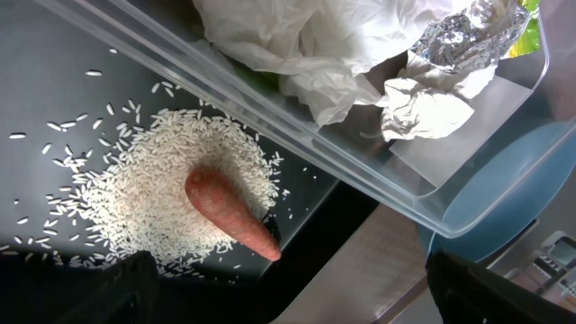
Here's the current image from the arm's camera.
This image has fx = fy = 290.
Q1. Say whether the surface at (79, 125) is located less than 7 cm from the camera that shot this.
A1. No

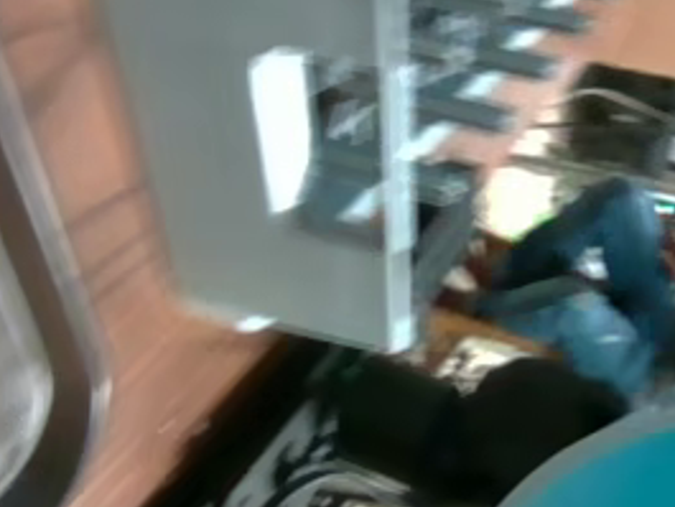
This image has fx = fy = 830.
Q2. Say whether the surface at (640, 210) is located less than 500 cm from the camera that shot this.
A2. Yes

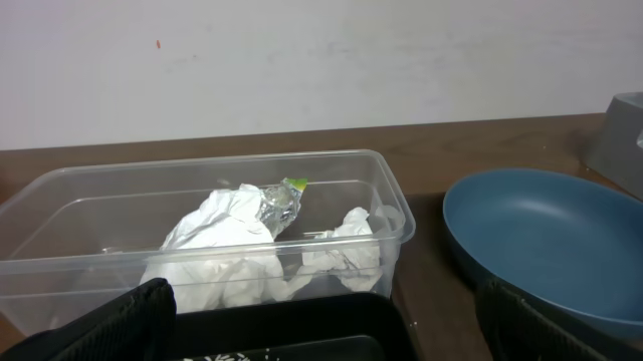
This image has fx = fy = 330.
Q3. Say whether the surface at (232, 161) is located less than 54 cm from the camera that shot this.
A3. Yes

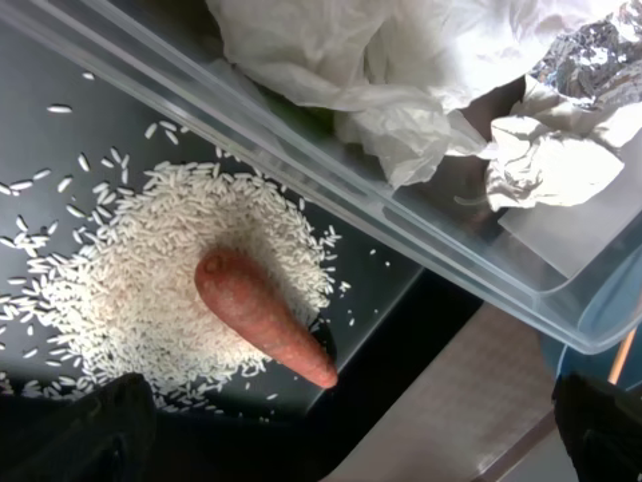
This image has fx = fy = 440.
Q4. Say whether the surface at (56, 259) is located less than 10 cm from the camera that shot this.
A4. No

